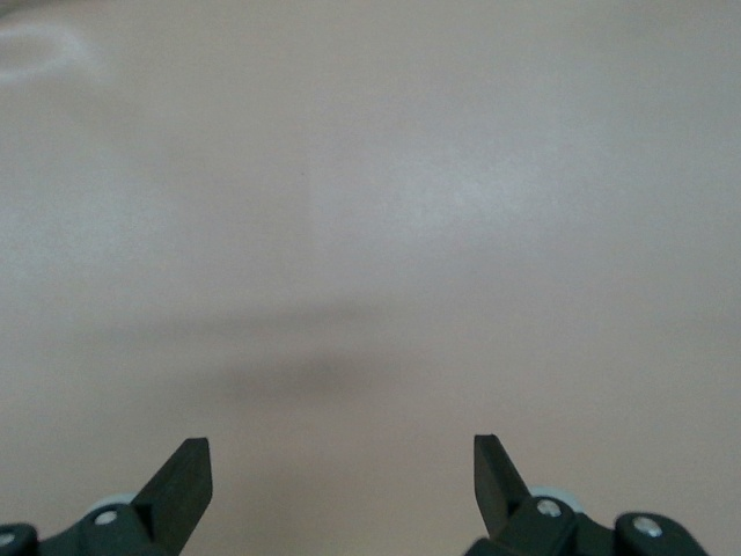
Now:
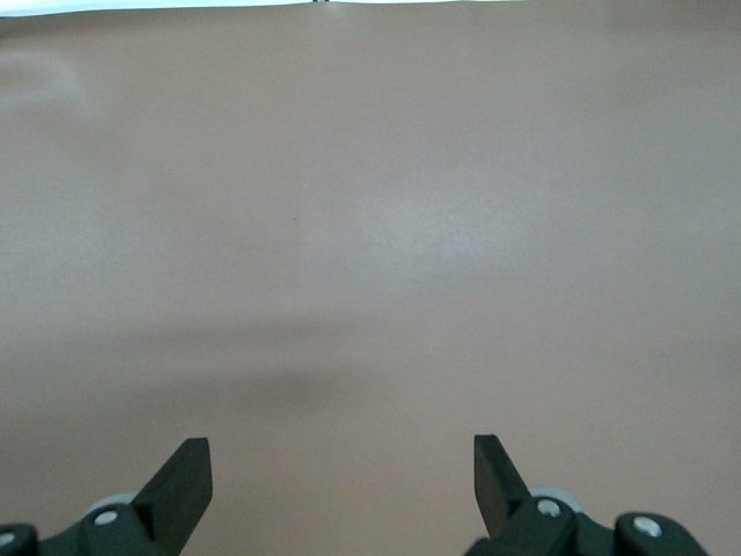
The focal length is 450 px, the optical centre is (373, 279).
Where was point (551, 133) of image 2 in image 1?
[561, 70]
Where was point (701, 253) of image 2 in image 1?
[723, 186]
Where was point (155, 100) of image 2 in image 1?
[160, 63]
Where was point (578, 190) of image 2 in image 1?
[590, 128]
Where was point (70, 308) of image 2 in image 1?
[94, 272]
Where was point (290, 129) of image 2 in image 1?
[293, 83]
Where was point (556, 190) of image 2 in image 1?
[567, 129]
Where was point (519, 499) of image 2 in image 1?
on the gripper
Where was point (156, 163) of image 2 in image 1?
[165, 127]
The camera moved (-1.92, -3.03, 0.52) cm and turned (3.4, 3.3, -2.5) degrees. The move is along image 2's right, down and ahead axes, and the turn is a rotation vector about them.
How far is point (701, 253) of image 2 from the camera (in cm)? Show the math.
In image 1: (723, 186)
Lens distortion: small
Without the rotation = (723, 186) rotated by (-3.4, -3.3, 2.5) degrees = (683, 231)
Disparity in y = 231 - 253 = -22 px
Pixels from centre = 231 - 279 = -48 px
Depth = (focal length * move down - pixels from centre * move ahead) / disparity = (450 * (-3.03) - (-48) * 0.52) / (-22) = (-1363.5 - (-24.96)) / (-22) = -1338.54 / (-22) = 60.8 cm
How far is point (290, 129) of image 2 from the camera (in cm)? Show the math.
In image 1: (293, 83)
Lens distortion: small
Without the rotation = (293, 83) rotated by (-3.4, -3.3, 2.5) degrees = (276, 108)
Disparity in y = 108 - 129 = -21 px
Pixels from centre = 108 - 279 = -171 px
Depth = (focal length * move down - pixels from centre * move ahead) / disparity = (450 * (-3.03) - (-171) * 0.52) / (-21) = (-1363.5 - (-88.92)) / (-21) = -1274.58 / (-21) = 60.7 cm
